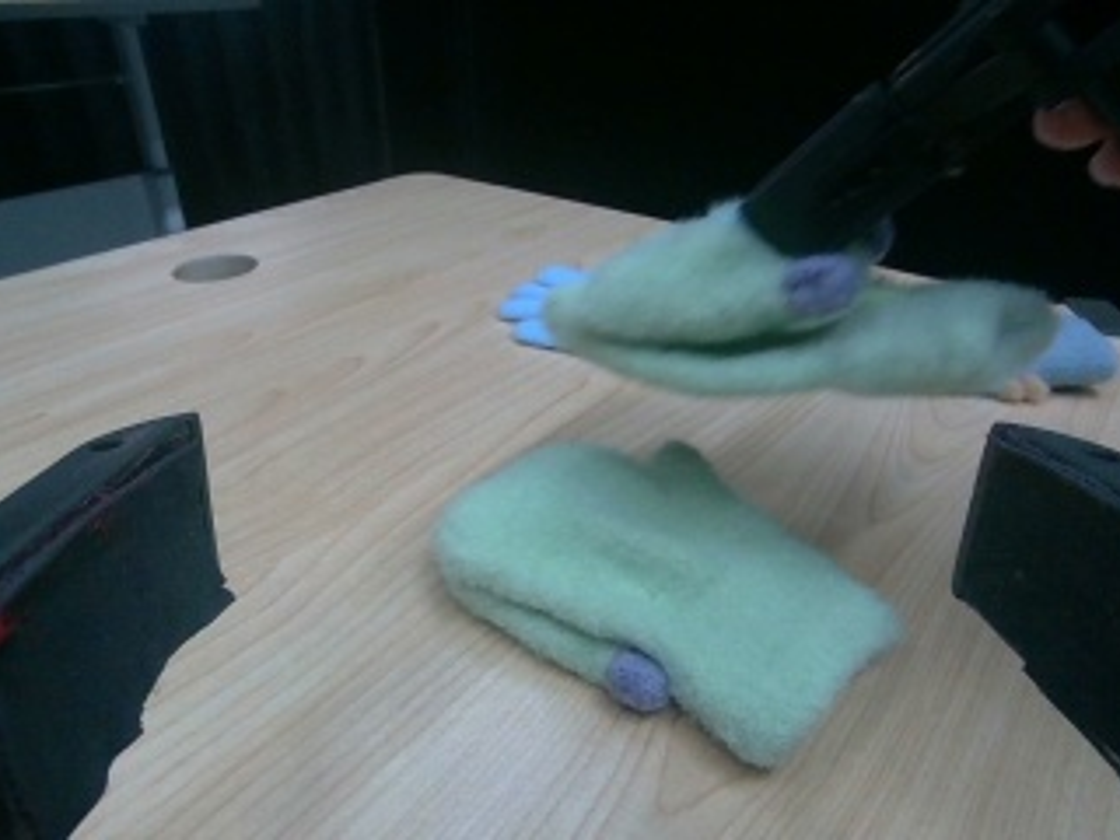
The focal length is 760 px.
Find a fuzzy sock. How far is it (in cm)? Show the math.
Pixel: (603, 551)
Edge pixels: (495, 474), (836, 694)
Size in the image = sqrt((836 - 495)^2 + (694 - 474)^2) = 406 px
True size: about 10.7 cm
Distance from the camera = focal length * true size / size in the image = 760 * 10.7 / 406 = 20.0 cm
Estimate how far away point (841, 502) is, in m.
0.25
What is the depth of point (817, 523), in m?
0.24
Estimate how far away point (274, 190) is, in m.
1.83
